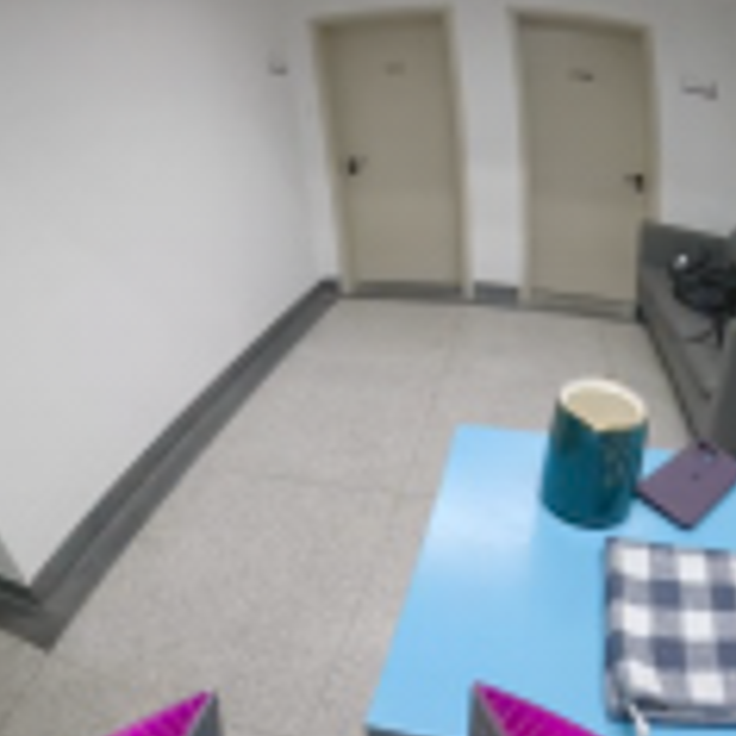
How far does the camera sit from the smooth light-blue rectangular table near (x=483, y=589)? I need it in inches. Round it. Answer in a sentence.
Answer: The distance between the lens and the smooth light-blue rectangular table near (x=483, y=589) is 18in.
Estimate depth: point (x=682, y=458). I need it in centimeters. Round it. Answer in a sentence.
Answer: Point (x=682, y=458) sits 58cm from the camera.
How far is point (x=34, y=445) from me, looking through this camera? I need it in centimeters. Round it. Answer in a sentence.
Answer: Point (x=34, y=445) sits 158cm from the camera.
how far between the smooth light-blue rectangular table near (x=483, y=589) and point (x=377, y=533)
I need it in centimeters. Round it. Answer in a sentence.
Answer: Measured point to point, the smooth light-blue rectangular table near (x=483, y=589) and point (x=377, y=533) are 142cm apart.
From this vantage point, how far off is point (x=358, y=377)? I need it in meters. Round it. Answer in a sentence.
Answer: Point (x=358, y=377) sits 2.88m from the camera.
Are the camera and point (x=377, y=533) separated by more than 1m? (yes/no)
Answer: yes
